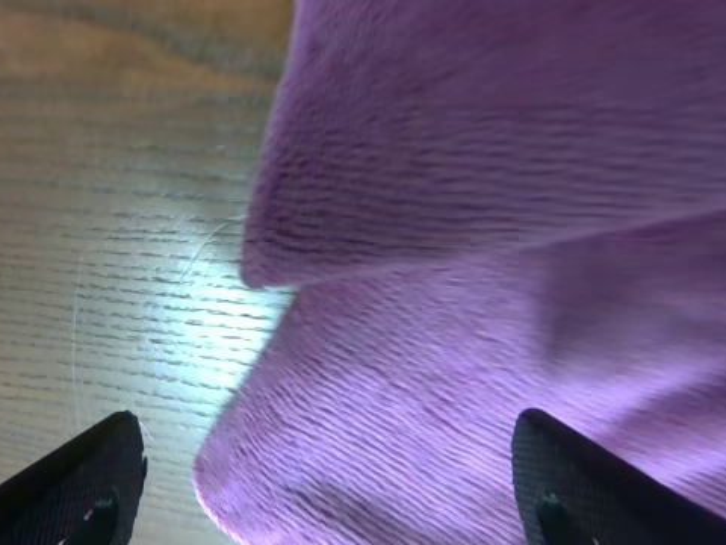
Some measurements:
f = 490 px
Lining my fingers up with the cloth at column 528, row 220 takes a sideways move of 0.05 metres to the right.
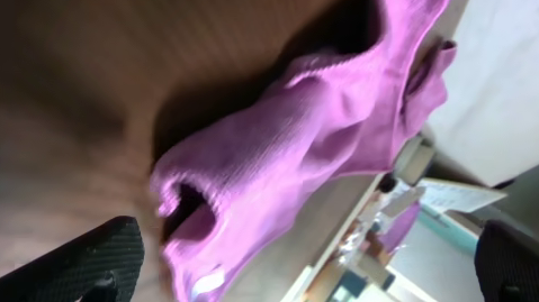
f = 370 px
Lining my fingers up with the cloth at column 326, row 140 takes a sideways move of 0.02 metres to the right.
